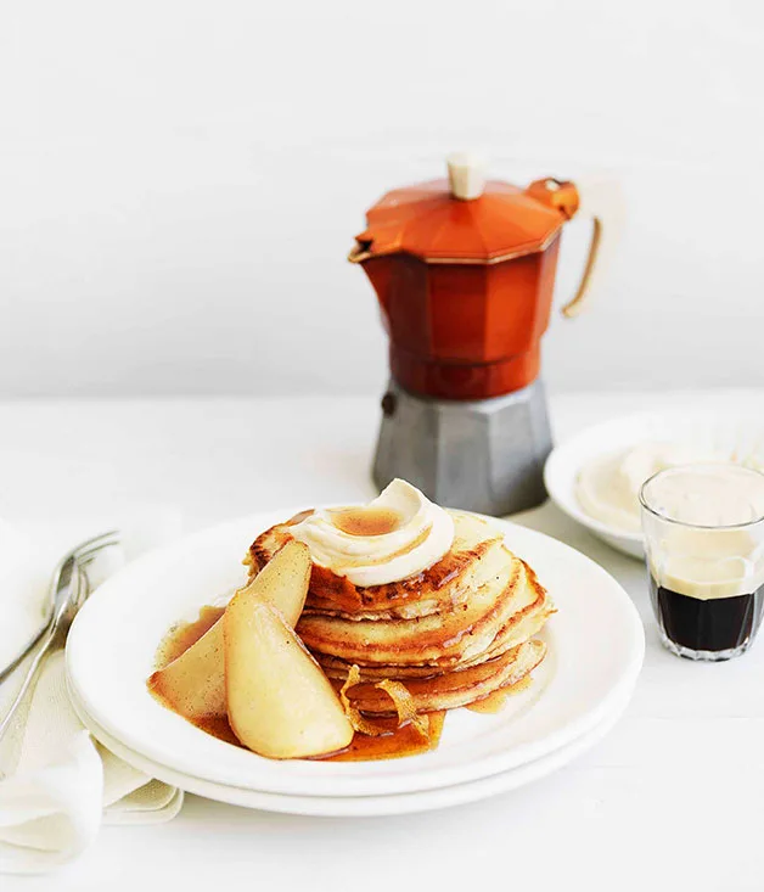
The z-distance from the camera to the pancake @ (402, 594) is 880 mm.
The camera sees the orange moka pot lid at a depth of 1065 mm.
Taking depth into account, the orange moka pot lid @ (466, 218) and the stacked white plate @ (354, 787) are 377 mm apart.
The pear slice @ (206, 654) sits 891 mm from the camera.
From the camera's viewpoint, the farther of the stacked white plate @ (354, 787) and the spot at (510, 3) is the spot at (510, 3).
The range from the camera to the spot at (494, 123) is 1358 mm.
